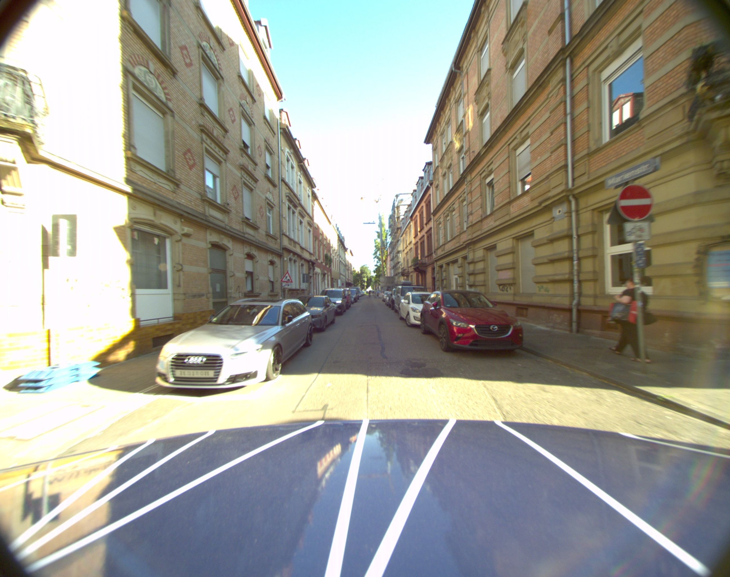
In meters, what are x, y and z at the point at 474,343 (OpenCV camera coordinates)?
(2.34, 1.12, 5.58)

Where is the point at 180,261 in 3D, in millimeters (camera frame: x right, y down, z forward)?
(-5713, -904, 7890)

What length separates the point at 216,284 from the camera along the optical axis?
992 cm

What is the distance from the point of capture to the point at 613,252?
6823 millimetres

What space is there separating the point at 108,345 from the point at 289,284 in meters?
13.1

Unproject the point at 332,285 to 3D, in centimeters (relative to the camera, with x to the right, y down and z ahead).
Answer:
(-520, -95, 3962)

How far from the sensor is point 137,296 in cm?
661

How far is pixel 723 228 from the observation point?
182 inches

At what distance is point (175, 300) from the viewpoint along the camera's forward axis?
7.63 m

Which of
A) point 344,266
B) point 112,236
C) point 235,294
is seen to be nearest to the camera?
point 112,236

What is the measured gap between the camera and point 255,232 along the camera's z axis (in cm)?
1298

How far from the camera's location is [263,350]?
4.51 meters

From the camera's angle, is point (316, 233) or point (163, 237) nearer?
point (163, 237)

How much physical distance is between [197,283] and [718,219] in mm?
12765

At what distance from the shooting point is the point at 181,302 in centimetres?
784

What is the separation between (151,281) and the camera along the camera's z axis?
7399mm

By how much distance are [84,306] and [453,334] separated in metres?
7.68

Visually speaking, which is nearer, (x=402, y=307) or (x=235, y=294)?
(x=235, y=294)

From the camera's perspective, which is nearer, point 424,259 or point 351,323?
point 351,323

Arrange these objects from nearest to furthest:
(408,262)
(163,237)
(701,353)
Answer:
(701,353) → (163,237) → (408,262)

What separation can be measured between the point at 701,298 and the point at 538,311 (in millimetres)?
4502

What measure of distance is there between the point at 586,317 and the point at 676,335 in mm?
2188

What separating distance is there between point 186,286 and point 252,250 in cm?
471
